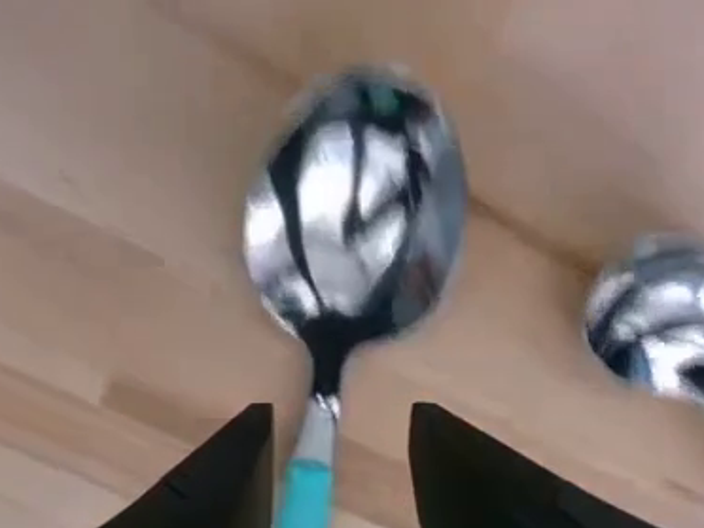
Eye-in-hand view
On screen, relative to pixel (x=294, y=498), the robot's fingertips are higher.
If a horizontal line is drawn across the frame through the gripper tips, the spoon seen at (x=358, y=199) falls above it.
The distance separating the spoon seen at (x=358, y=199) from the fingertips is 1.6 inches.
